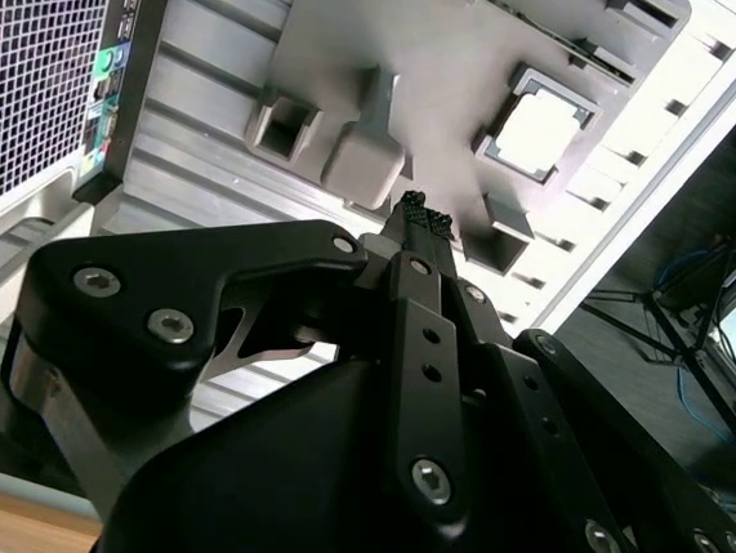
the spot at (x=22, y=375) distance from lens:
8.0 cm
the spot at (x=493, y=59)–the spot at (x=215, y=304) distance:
29.2 cm
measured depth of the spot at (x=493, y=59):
31.5 cm
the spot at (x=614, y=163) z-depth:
35.4 cm
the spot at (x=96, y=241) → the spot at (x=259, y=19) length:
28.3 cm
